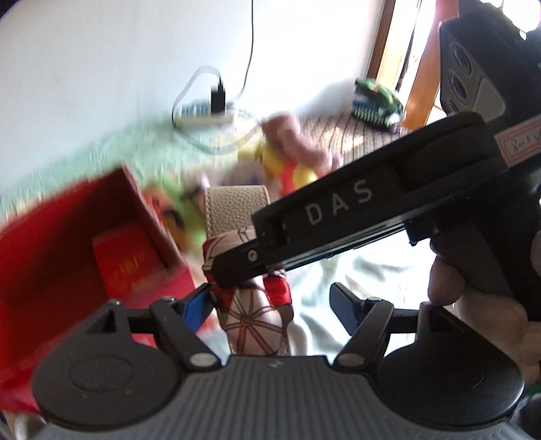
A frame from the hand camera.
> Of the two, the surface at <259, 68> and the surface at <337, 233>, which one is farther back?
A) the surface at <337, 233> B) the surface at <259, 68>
B
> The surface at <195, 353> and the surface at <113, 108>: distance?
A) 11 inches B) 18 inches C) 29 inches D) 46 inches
C
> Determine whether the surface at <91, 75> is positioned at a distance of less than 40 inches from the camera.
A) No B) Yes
B
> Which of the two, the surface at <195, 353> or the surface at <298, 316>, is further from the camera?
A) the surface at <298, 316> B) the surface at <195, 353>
A
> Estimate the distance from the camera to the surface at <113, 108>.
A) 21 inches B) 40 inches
A
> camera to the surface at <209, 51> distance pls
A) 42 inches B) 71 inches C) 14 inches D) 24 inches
D
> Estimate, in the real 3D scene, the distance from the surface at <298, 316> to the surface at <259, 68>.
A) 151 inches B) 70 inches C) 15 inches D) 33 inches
D
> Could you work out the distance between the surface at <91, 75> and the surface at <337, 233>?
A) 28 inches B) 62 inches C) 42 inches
A
